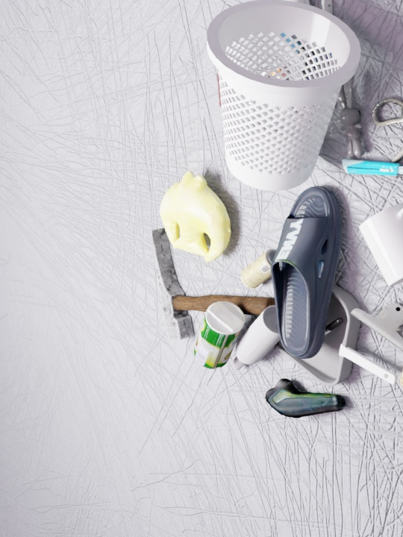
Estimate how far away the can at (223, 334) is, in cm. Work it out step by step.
Edges: (233, 303), (204, 366)
Actual size ~ 12.0 cm
Size in pixels = sqrt((233 - 204)**2 + (366 - 303)**2) = 69 px
Focal length ~ 680 px
Distance = focal length * actual size / size in pixels = 680 * 12.0 / 69 = 118.3 cm
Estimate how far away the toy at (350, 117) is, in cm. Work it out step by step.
Edges: (346, 82), (356, 159)
Actual size ~ 10.8 cm
Size in pixels = sqrt((356 - 346)**2 + (159 - 82)**2) = 78 px
Distance = focal length * actual size / size in pixels = 680 * 10.8 / 78 = 94.2 cm
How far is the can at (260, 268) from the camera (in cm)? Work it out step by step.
Edges: (240, 279), (275, 250)
Actual size ~ 7.6 cm
Size in pixels = sqrt((275 - 240)**2 + (279 - 250)**2) = 45 px
Distance = focal length * actual size / size in pixels = 680 * 7.6 / 45 = 114.8 cm
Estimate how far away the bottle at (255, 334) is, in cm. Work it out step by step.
Edges: (277, 311), (233, 366)
Actual size ~ 12.0 cm
Size in pixels = sqrt((277 - 233)**2 + (366 - 311)**2) = 70 px
Distance = focal length * actual size / size in pixels = 680 * 12.0 / 70 = 116.6 cm
